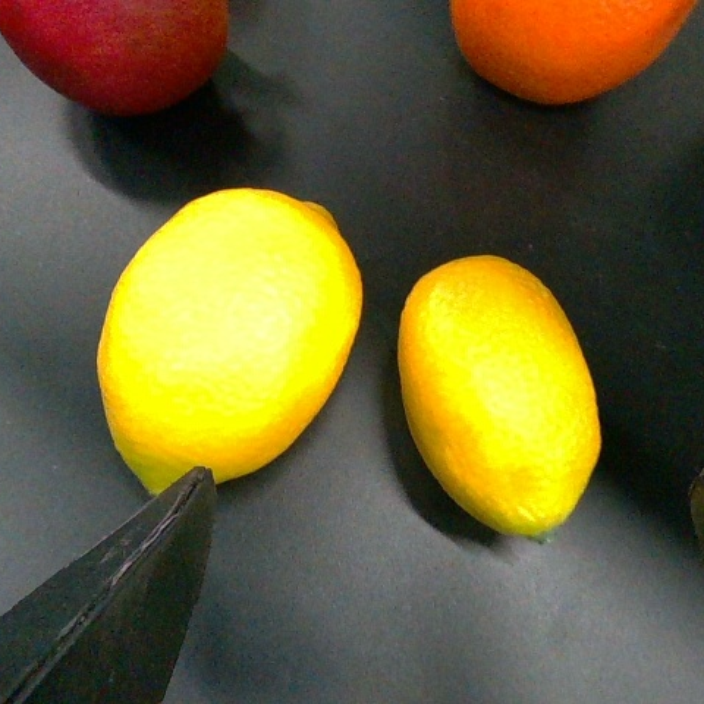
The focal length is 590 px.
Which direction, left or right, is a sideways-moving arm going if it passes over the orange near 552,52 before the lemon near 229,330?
left
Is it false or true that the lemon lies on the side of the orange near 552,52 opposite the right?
true
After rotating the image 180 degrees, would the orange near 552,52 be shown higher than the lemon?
no
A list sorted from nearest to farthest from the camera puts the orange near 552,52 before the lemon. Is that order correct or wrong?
wrong
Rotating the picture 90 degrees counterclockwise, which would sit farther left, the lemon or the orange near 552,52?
the orange
